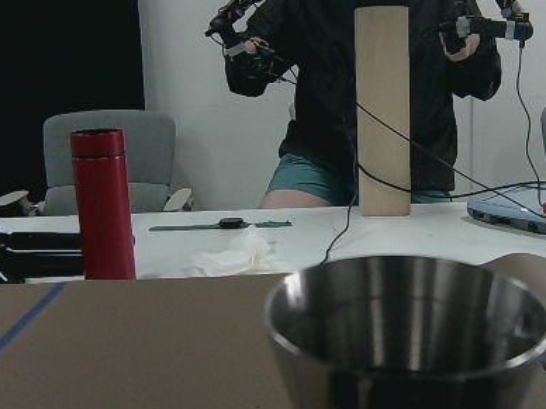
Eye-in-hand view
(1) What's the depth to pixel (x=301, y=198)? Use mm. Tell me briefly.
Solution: Pixel (x=301, y=198) lies at roughly 1465 millimetres from the camera.
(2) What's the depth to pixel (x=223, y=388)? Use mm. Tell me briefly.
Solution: Pixel (x=223, y=388) lies at roughly 446 millimetres from the camera.
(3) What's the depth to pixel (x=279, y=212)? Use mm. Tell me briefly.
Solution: Pixel (x=279, y=212) lies at roughly 1314 millimetres from the camera.
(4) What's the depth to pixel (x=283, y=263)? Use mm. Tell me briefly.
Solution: Pixel (x=283, y=263) lies at roughly 1010 millimetres from the camera.
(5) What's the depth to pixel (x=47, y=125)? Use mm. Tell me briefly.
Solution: Pixel (x=47, y=125) lies at roughly 2262 millimetres from the camera.
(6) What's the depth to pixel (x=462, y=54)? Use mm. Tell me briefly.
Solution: Pixel (x=462, y=54) lies at roughly 1344 millimetres from the camera.
